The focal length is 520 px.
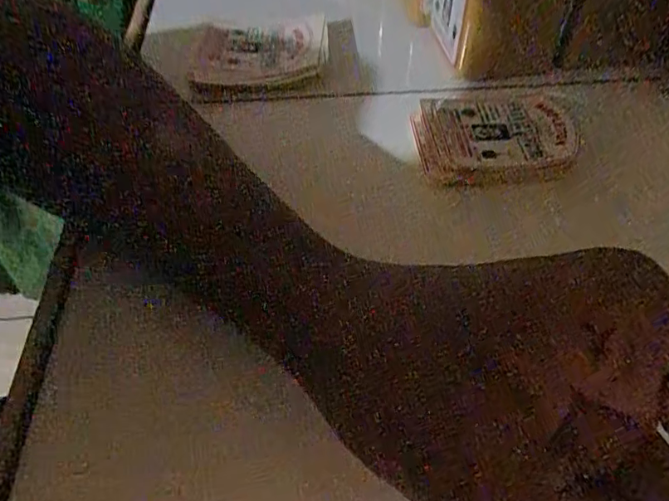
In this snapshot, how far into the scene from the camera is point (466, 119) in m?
0.274

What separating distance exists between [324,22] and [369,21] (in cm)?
3.9

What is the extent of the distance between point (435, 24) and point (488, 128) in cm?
9.0

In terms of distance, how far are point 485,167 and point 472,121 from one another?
0.029 metres

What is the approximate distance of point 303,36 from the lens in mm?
314

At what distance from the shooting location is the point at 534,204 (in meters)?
0.273

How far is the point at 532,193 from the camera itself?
0.269 m

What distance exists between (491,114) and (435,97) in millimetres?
34

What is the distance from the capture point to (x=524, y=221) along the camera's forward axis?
0.281 metres

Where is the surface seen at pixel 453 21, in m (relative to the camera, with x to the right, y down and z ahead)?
(0.067, -0.129, 0.295)

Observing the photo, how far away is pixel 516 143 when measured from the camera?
0.870 feet

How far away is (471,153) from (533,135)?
0.035m

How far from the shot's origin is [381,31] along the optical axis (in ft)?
1.186

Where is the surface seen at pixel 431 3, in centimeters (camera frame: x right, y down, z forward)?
(5.9, -15.1, 31.9)

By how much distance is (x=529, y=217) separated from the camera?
0.279m

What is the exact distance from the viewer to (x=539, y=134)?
26.7 cm

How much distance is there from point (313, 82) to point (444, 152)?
0.108 meters

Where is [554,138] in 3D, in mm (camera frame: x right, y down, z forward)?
(111, -57, 264)
